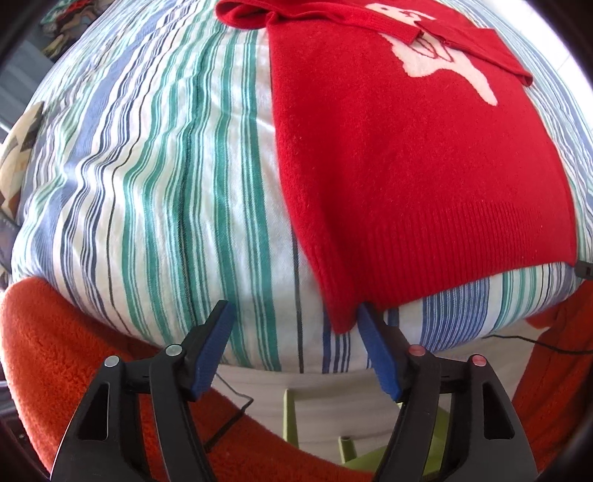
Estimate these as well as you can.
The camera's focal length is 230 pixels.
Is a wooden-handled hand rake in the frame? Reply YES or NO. NO
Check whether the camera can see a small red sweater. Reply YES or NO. YES
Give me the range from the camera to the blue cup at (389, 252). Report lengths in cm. Not in view
